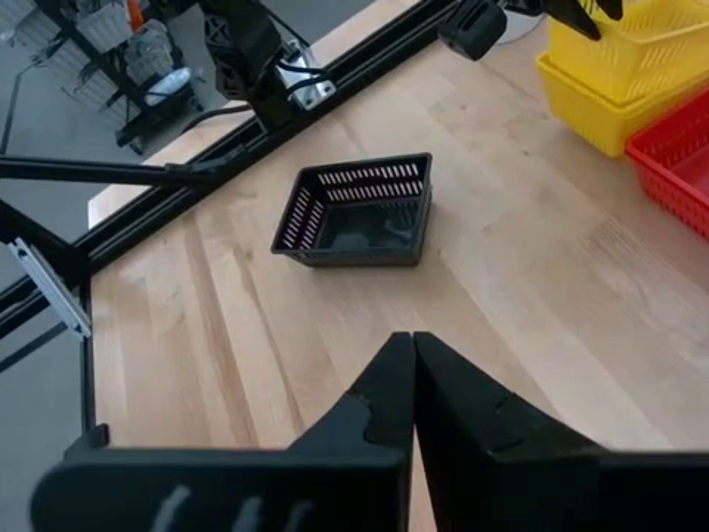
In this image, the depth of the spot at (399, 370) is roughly 8.4 centimeters.
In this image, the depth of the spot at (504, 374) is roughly 37.6 centimeters.
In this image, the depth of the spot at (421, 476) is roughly 36.1 centimeters.
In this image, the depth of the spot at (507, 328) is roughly 39.4 centimeters.
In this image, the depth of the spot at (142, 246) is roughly 67.5 centimeters.
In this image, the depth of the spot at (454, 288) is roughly 43.4 centimeters.
